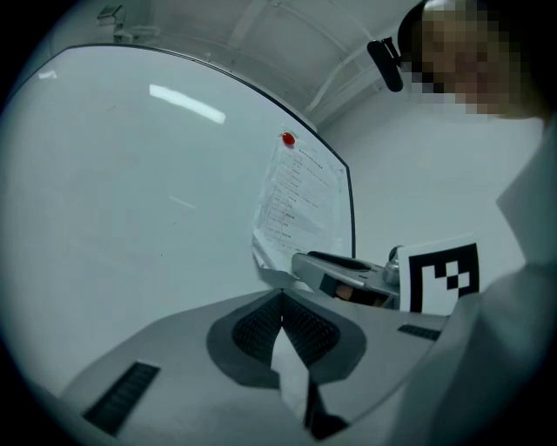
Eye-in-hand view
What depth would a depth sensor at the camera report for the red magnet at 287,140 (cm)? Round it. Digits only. 24
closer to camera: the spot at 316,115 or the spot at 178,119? spot at 178,119
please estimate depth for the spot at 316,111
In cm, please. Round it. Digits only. 137
